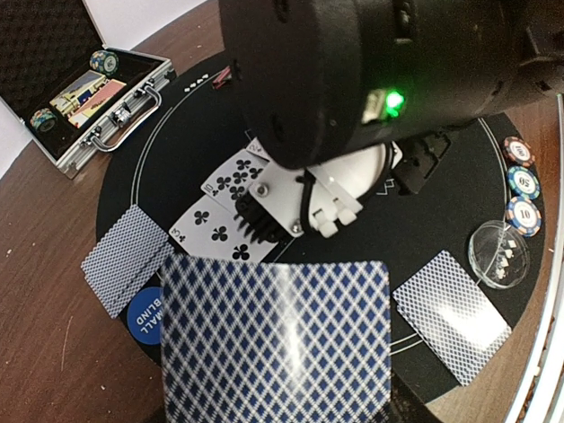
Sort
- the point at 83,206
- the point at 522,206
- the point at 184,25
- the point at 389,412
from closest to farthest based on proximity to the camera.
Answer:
the point at 389,412 < the point at 522,206 < the point at 83,206 < the point at 184,25

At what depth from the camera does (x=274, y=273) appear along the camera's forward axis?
0.228 ft

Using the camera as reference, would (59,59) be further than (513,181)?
Yes

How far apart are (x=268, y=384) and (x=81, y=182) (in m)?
0.357

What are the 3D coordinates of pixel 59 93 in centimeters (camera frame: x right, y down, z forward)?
(-37.1, -19.8, 38.6)

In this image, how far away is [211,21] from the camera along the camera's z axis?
18.88 inches

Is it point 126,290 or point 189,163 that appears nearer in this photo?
point 126,290

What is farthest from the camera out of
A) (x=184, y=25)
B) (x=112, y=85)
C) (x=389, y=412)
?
(x=184, y=25)

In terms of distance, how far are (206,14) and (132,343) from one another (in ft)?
1.888

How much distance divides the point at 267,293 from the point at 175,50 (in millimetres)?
497

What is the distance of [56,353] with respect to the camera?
0.700ft

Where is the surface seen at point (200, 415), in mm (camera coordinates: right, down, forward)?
(-19, 47, 58)

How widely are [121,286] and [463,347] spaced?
28.4 cm

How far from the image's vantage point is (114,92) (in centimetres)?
35.5

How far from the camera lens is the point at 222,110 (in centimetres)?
33.3

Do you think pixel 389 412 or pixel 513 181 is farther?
pixel 513 181

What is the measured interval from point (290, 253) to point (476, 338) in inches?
6.40

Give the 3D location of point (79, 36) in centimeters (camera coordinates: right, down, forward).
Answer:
(-34.7, -30.0, 37.9)

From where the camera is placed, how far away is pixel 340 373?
6.6 cm

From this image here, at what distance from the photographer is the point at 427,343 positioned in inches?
7.37

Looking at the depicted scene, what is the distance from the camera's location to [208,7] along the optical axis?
0.521m

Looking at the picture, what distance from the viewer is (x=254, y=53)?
6.0 centimetres

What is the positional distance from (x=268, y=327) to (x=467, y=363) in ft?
0.643
